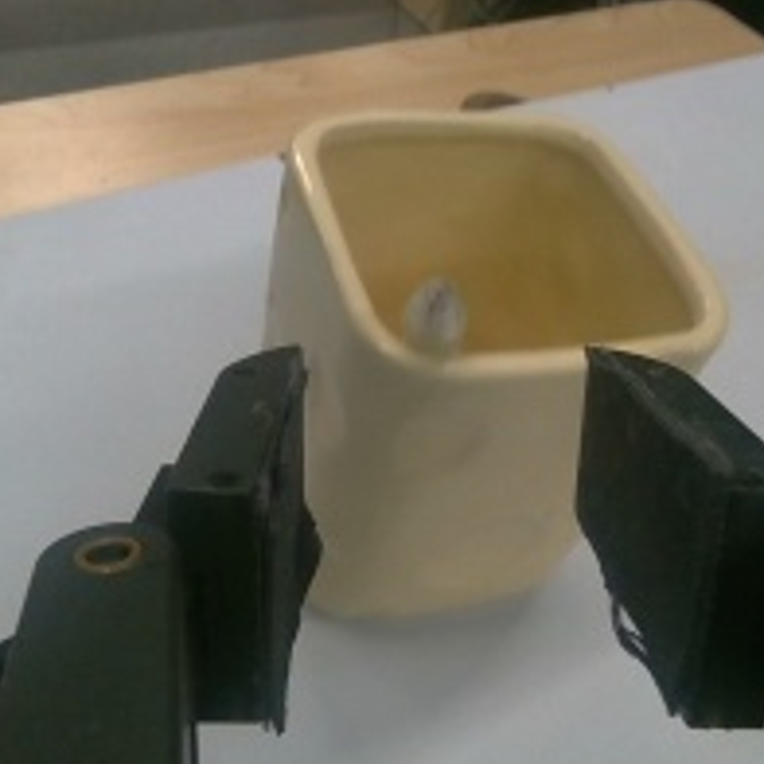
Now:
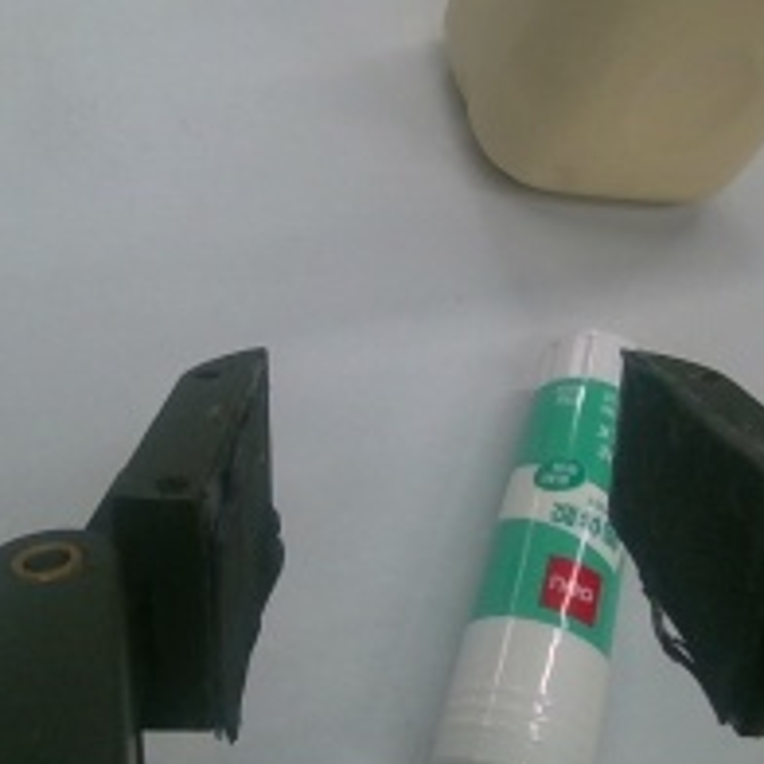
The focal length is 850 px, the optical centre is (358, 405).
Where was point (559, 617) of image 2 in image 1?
out of view
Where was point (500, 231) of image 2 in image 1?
[325, 671]
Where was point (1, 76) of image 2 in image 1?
out of view
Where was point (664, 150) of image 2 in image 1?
[473, 576]
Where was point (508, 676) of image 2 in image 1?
out of view
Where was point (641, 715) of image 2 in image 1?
out of view
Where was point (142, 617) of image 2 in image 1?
on the gripper
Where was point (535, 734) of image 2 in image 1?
out of view
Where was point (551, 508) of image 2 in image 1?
out of view
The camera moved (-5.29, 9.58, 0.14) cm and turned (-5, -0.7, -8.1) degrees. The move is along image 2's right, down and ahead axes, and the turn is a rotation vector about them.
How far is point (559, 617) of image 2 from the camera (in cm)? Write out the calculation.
Same point in image 1: out of view, so can't triangulate
Depth ≈ 14.4 cm
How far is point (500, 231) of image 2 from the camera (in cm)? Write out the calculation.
Same point in image 1: (325, 671)
Lens distortion: small
Corrected for the turn = (325, 671) rotated by (5, 0.7, 8.1) degrees = (305, 585)
Disparity in y = 585 - 231 = 354 px
Pixels from centre = 585 - 405 = 180 px
Depth = (focal length · move down - pixels from centre · move ahead) / disparity = (850 · 9.58 - 180 · 0.14) / 354 = (8143 - 25.2) / 354 = 8117.8 / 354 = 22.9 cm
